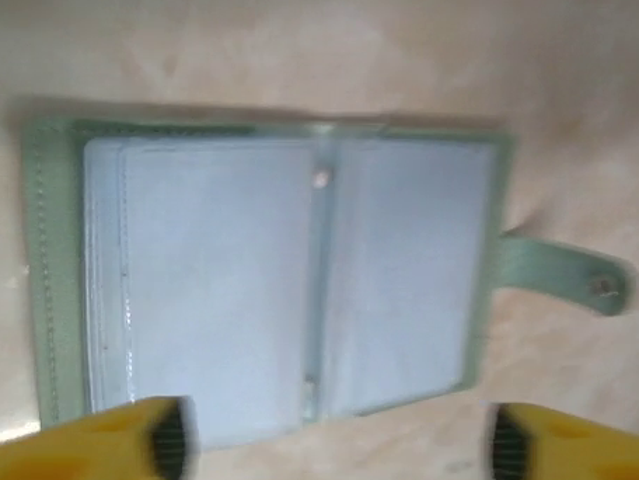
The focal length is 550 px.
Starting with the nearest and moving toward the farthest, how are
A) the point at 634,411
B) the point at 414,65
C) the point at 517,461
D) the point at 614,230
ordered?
the point at 517,461 → the point at 414,65 → the point at 614,230 → the point at 634,411

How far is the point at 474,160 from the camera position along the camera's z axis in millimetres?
200

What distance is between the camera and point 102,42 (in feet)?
0.447

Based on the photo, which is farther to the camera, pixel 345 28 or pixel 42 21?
pixel 345 28

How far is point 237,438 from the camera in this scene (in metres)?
0.184

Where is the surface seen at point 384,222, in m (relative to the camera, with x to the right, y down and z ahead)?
(0.022, -0.006, 0.183)

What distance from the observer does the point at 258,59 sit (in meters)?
0.154

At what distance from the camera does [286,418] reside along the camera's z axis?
18.7cm

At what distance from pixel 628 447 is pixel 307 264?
0.368 feet

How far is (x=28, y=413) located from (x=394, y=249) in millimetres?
119

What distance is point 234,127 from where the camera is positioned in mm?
157

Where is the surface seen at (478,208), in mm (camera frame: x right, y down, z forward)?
(59, -12, 203)

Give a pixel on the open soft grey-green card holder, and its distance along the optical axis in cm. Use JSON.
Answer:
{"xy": [275, 284], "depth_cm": 17.2}

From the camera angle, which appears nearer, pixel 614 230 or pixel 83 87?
pixel 83 87

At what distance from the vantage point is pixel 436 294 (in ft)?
0.655

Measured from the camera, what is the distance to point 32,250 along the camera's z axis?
0.143m

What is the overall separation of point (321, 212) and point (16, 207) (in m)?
0.084
